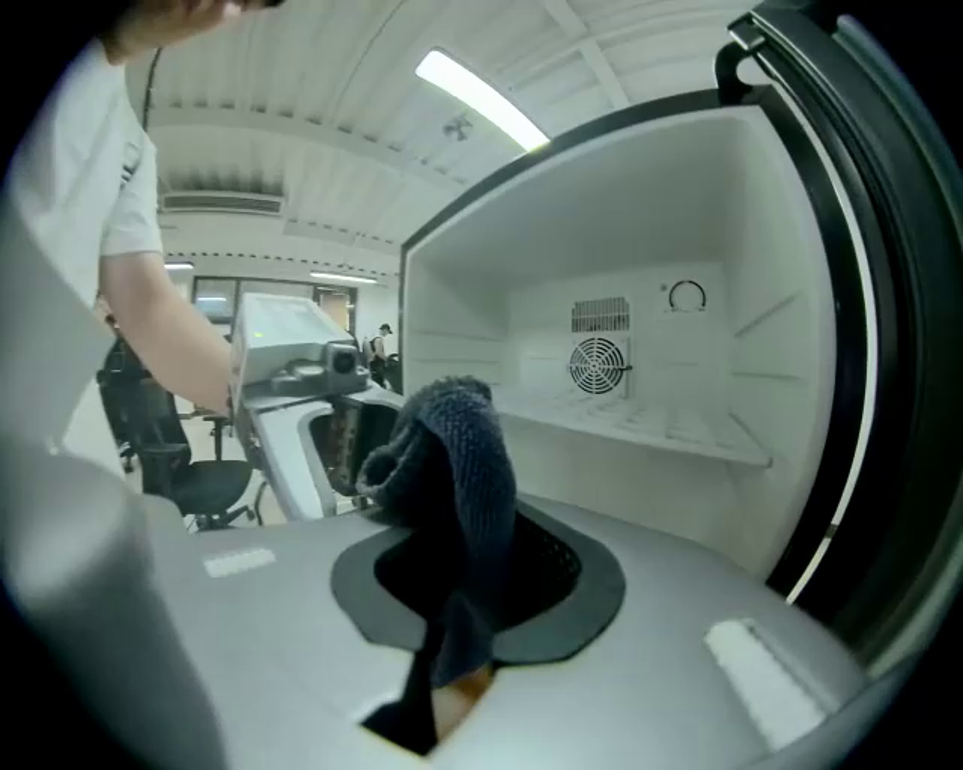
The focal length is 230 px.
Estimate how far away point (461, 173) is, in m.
1.859
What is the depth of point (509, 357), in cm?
42.6
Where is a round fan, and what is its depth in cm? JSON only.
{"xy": [596, 367], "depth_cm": 30.6}
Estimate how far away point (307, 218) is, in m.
2.226
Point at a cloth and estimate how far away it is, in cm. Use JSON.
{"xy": [429, 445], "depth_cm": 8.2}
